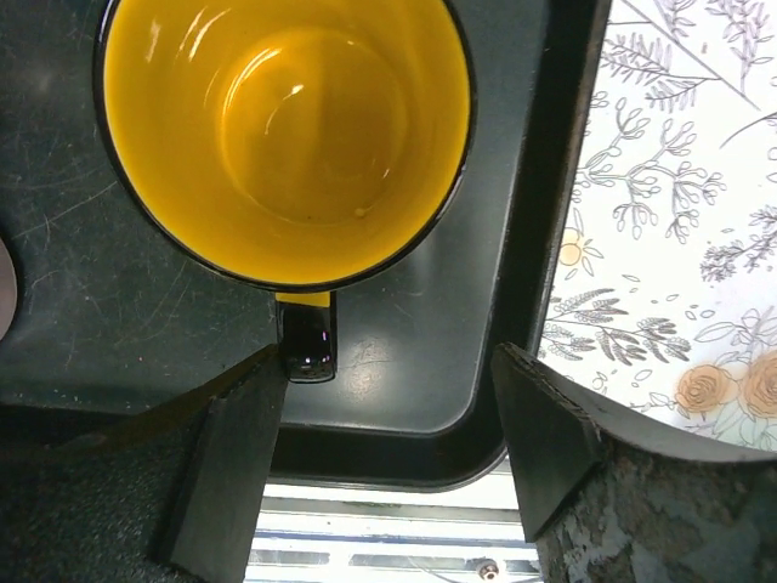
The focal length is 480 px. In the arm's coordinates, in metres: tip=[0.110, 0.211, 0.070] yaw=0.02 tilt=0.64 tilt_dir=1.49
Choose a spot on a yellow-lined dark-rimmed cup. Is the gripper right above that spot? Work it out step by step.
Yellow-lined dark-rimmed cup: pixel (289, 136)
Spot straight below the gripper: (382, 305)
Error right in the image ≈ -0.034 m
Error up in the image ≈ 0.069 m
Image right, in the arm's axes = (cos(yaw), sin(yaw)) = (cos(0.02), sin(0.02)) = (1.000, 0.020)
Image up, in the arm's axes = (-sin(yaw), cos(yaw)) = (-0.020, 1.000)
Move = error right * image right + error up * image up = -0.034 * (1.000, 0.020) + 0.069 * (-0.020, 1.000) = (-0.035, 0.068) m
Goal = tip + move = (0.110, 0.211) + (-0.035, 0.068) = (0.075, 0.279) m
Distance to move = sqrt((-0.035)^2 + 0.068^2) = 0.076 m
Lined up (within 0.02 m)? 0.076 >= 0.02, so no
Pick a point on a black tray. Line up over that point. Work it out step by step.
Black tray: pixel (125, 324)
Spot straight below the gripper: (382, 305)
Error right in the image ≈ -0.111 m
Error up in the image ≈ -0.006 m
Image right, in the arm's axes = (cos(yaw), sin(yaw)) = (cos(0.02), sin(0.02)) = (1.000, 0.020)
Image up, in the arm's axes = (-sin(yaw), cos(yaw)) = (-0.020, 1.000)
Move = error right * image right + error up * image up = -0.111 * (1.000, 0.020) + (-0.006) * (-0.020, 1.000) = (-0.111, -0.008) m
Goal = tip + move = (0.110, 0.211) + (-0.111, -0.008) = (-0.001, 0.203) m
Distance to move = sqrt((-0.111)^2 + (-0.008)^2) = 0.111 m
Lined up before the move (within 0.02 m)? 0.111 >= 0.02, so no
